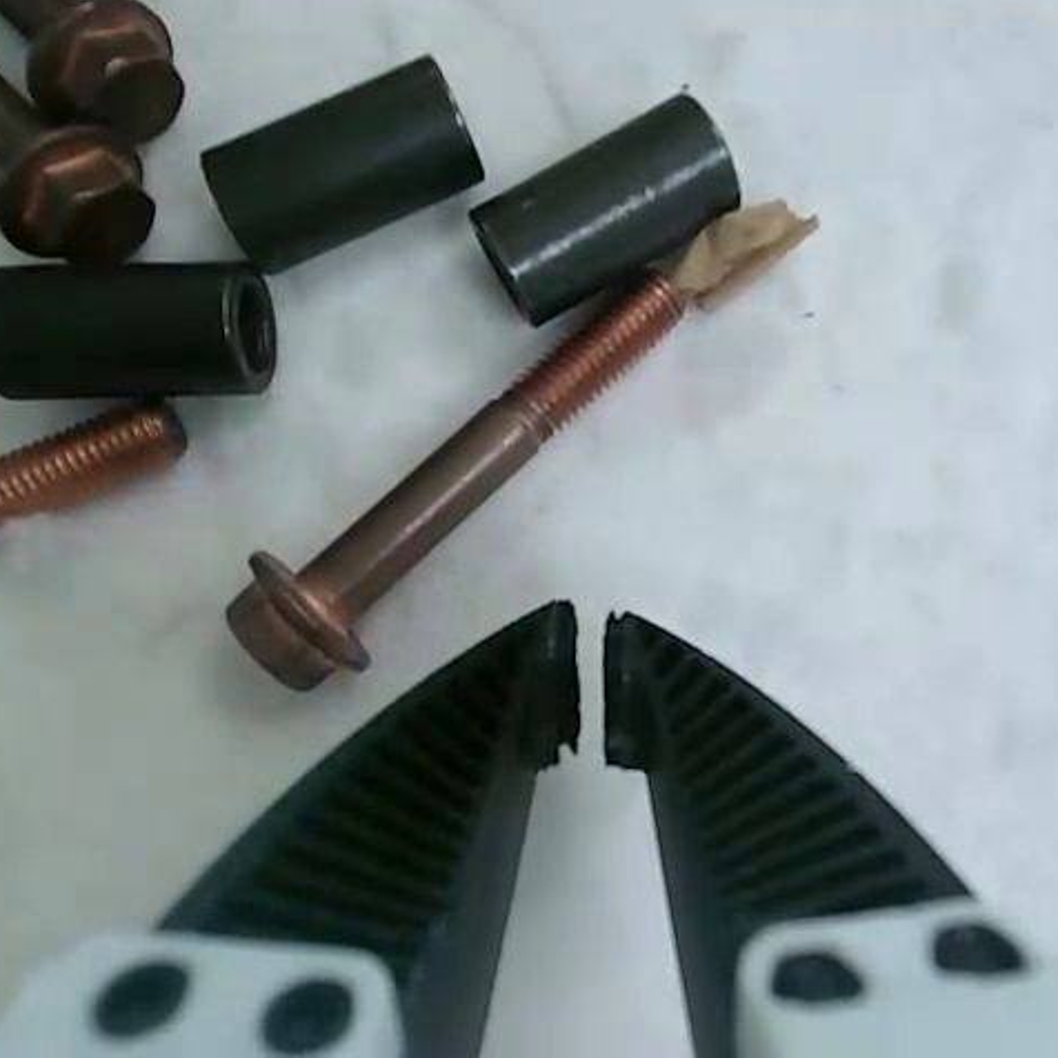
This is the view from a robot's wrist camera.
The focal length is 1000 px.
> If the screen darkens row by row starting at the bottom, which of the sleeve at (603,203) or the bolt at (456,483) goes dark first?
The bolt.
> Discarding the one that sits lower in the picture, which of the sleeve at (603,203) or the bolt at (456,483) is kept?
The sleeve.
